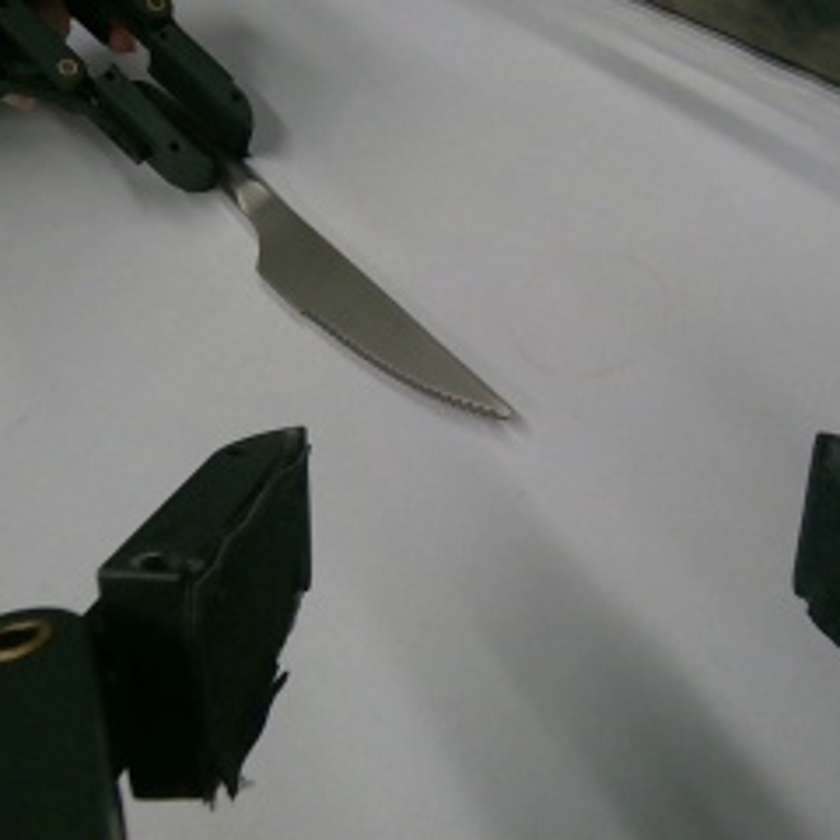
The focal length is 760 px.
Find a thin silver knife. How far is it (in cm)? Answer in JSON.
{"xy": [306, 271], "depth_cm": 21.9}
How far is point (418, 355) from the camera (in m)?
0.193
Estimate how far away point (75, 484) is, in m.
0.199
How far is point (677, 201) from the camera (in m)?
0.200
